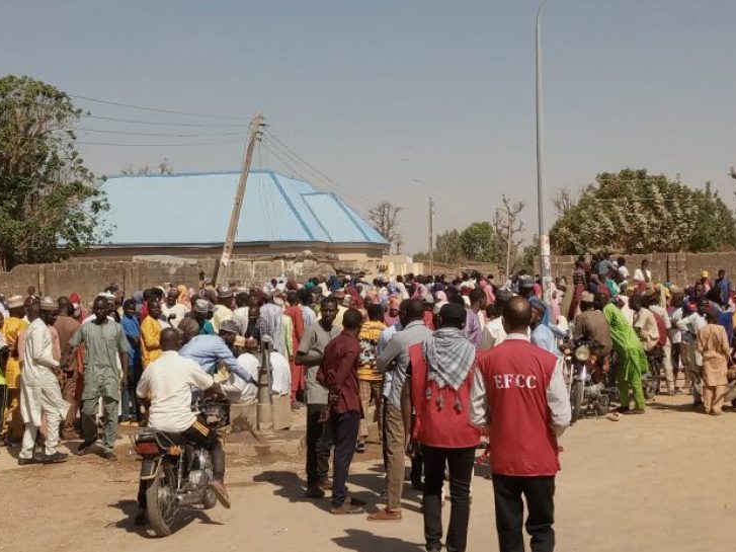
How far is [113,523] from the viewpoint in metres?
8.64

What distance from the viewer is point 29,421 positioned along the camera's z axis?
36.0ft

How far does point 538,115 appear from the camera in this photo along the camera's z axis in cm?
1975

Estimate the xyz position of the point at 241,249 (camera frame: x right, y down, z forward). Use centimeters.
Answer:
(-634, -132, 5076)

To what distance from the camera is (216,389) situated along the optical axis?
868 cm

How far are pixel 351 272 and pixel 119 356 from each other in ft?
60.5

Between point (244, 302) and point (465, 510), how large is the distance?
328 inches

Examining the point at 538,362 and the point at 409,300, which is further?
the point at 409,300

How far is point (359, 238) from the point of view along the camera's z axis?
175 feet

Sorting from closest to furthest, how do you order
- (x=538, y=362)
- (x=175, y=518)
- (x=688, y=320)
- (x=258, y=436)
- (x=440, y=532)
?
(x=538, y=362) < (x=440, y=532) < (x=175, y=518) < (x=258, y=436) < (x=688, y=320)

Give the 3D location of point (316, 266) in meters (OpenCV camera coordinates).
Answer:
(-1.62, -0.29, 31.89)

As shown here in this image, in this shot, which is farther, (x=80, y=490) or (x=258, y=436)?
(x=258, y=436)

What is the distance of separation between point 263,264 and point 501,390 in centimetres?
2493

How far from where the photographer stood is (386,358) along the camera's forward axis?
8071 millimetres

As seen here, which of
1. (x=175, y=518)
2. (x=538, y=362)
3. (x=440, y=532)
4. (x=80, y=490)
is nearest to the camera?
(x=538, y=362)

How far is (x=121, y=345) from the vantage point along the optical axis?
1119 cm

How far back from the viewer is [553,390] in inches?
232

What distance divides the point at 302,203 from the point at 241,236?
4357mm

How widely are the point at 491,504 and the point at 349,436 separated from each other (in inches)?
56.5

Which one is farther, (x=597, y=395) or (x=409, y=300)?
(x=597, y=395)

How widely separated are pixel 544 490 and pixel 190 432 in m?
3.41

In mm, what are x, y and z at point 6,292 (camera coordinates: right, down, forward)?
(-9859, 443, 27438)

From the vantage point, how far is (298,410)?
1453 cm
